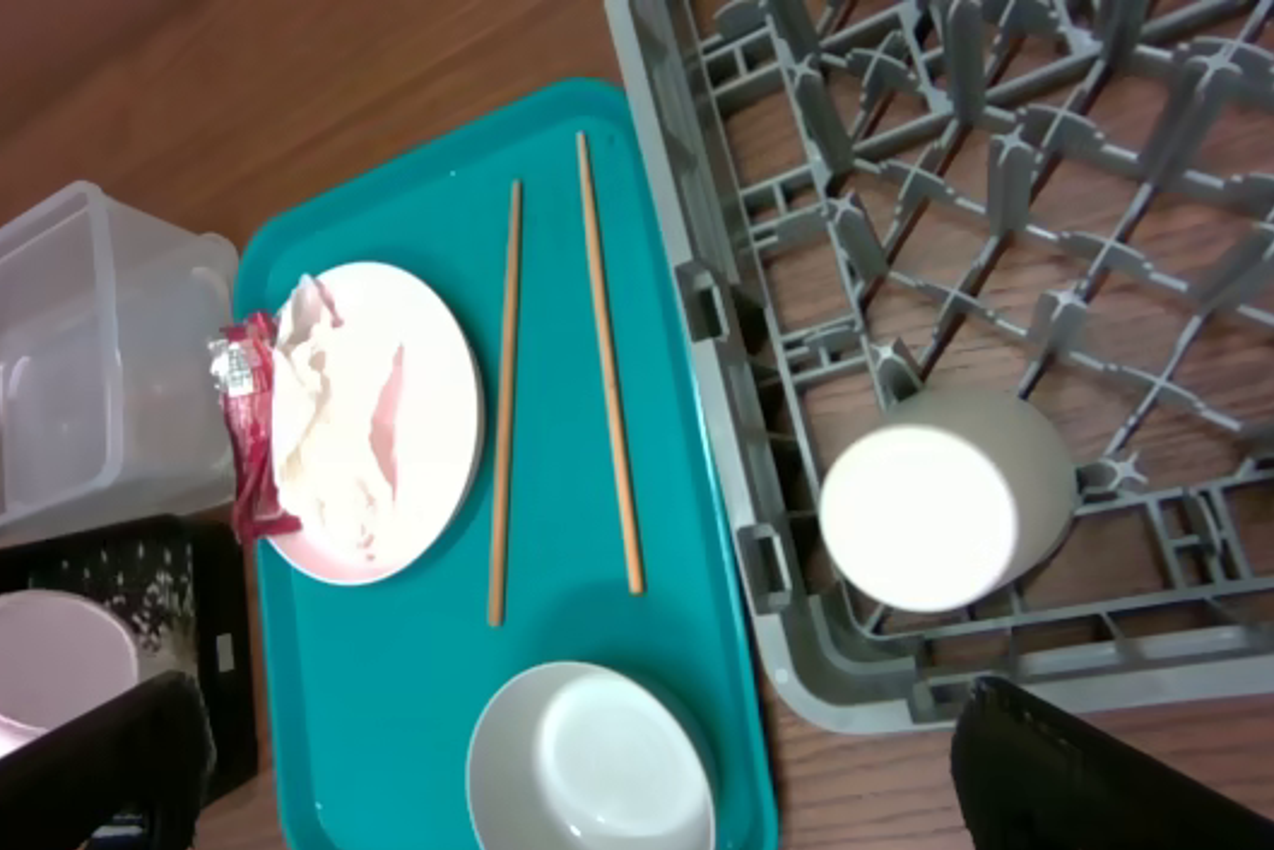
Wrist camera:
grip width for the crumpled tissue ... 0.06 m
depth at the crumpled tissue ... 0.45 m
